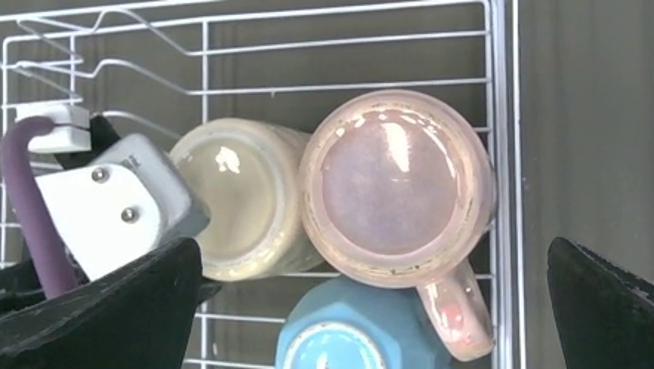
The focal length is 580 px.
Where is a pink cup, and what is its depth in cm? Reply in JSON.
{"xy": [398, 184], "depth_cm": 24.0}
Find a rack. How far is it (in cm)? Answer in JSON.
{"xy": [274, 36], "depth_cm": 40.3}
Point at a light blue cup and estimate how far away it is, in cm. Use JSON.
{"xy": [363, 359], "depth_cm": 24.5}
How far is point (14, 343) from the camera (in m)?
0.081
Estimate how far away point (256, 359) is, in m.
0.399
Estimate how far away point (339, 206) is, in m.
0.246
